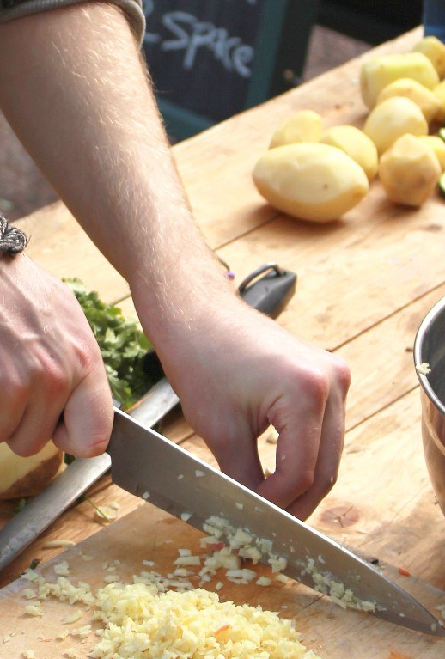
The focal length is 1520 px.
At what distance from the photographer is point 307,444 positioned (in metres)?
1.55

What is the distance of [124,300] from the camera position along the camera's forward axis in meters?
2.01

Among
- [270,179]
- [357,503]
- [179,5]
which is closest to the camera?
[357,503]

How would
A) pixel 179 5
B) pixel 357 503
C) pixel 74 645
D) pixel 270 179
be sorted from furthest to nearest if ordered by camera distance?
pixel 179 5 > pixel 270 179 > pixel 357 503 > pixel 74 645

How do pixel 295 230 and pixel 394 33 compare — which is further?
pixel 394 33

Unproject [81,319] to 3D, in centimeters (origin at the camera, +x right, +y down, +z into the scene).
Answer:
(-14, -1, 146)

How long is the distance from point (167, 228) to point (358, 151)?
617 mm

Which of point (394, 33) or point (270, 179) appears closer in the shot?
point (270, 179)

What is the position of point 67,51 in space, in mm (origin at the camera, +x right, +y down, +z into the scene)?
(-185, -333, 1802)

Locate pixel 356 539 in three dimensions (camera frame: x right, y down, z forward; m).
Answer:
(0.14, 0.22, 1.63)

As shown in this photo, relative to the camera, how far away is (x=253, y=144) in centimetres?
240

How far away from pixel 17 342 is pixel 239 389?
0.89 ft

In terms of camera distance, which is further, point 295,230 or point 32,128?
point 295,230

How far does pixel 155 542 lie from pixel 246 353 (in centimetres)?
21

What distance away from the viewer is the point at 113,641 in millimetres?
1424

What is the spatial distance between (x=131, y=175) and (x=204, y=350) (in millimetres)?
260

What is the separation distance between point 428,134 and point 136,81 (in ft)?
2.31

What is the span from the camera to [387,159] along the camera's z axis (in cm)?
224

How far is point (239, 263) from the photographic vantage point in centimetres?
210

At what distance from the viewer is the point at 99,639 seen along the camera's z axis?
1438mm

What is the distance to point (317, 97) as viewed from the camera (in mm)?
2526

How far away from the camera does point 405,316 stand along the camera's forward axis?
2016mm

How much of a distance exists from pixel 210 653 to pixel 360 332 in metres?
0.67
